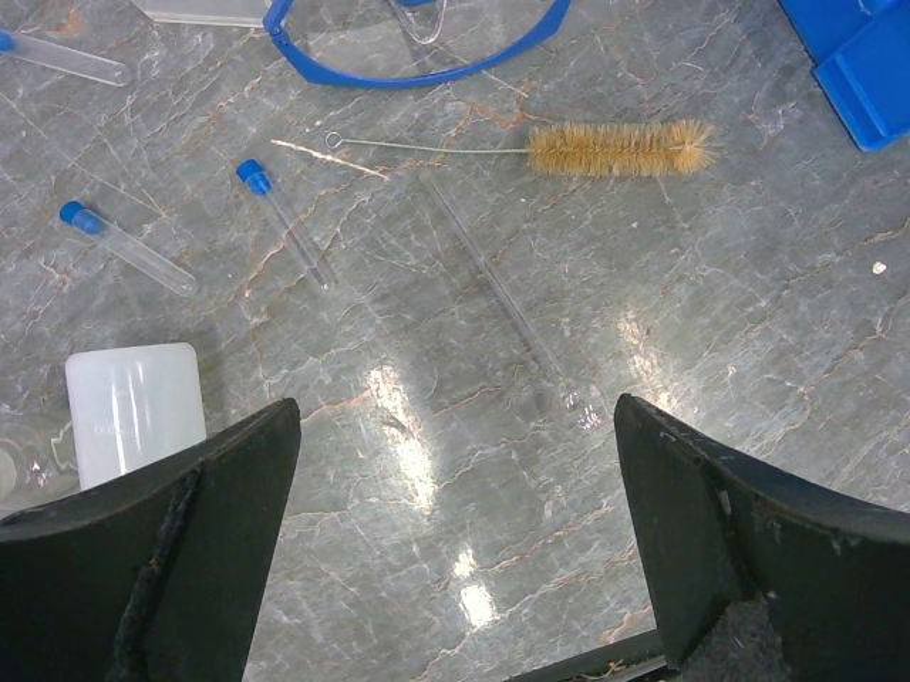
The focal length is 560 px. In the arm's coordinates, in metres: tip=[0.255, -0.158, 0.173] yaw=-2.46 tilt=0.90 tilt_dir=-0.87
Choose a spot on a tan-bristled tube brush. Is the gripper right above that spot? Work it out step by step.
Tan-bristled tube brush: pixel (592, 149)
Spot straight below the gripper: (470, 383)
Offset right in the image ≈ 0.065 m
Offset up in the image ≈ 0.121 m
Image right, in the arm's axes = (cos(yaw), sin(yaw)) = (cos(-2.46), sin(-2.46)) = (-0.777, -0.630)
Image up, in the arm's axes = (-sin(yaw), cos(yaw)) = (0.630, -0.777)
Move = offset right × image right + offset up × image up = 0.065 × (-0.777, -0.630) + 0.121 × (0.630, -0.777) = (0.026, -0.135) m
Target = tip + move = (0.255, -0.158) + (0.026, -0.135) = (0.281, -0.293) m
Length of the move = √(0.026² + (-0.135)²) = 0.137 m
Lined up (within 0.02 m)? 0.137 ≥ 0.02, so no
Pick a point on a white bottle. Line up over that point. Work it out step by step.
White bottle: pixel (134, 397)
Spot straight below the gripper: (470, 383)
Offset right in the image ≈ -0.164 m
Offset up in the image ≈ -0.004 m
Image right, in the arm's axes = (cos(yaw), sin(yaw)) = (cos(-2.46), sin(-2.46)) = (-0.777, -0.630)
Image up, in the arm's axes = (-sin(yaw), cos(yaw)) = (0.630, -0.777)
Move = offset right × image right + offset up × image up = -0.164 × (-0.777, -0.630) + (-0.004) × (0.630, -0.777) = (0.125, 0.106) m
Target = tip + move = (0.255, -0.158) + (0.125, 0.106) = (0.380, -0.052) m
Length of the move = √(0.125² + 0.106²) = 0.164 m
Lined up already (within 0.02 m)? 0.164 ≥ 0.02, so no
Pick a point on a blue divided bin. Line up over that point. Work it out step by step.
Blue divided bin: pixel (858, 39)
Spot straight below the gripper: (470, 383)
Offset right in the image ≈ 0.190 m
Offset up in the image ≈ 0.166 m
Image right, in the arm's axes = (cos(yaw), sin(yaw)) = (cos(-2.46), sin(-2.46)) = (-0.777, -0.630)
Image up, in the arm's axes = (-sin(yaw), cos(yaw)) = (0.630, -0.777)
Move = offset right × image right + offset up × image up = 0.190 × (-0.777, -0.630) + 0.166 × (0.630, -0.777) = (-0.043, -0.249) m
Target = tip + move = (0.255, -0.158) + (-0.043, -0.249) = (0.212, -0.407) m
Length of the move = √((-0.043)² + (-0.249)²) = 0.253 m
Lined up already (within 0.02 m)? 0.253 ≥ 0.02, so no
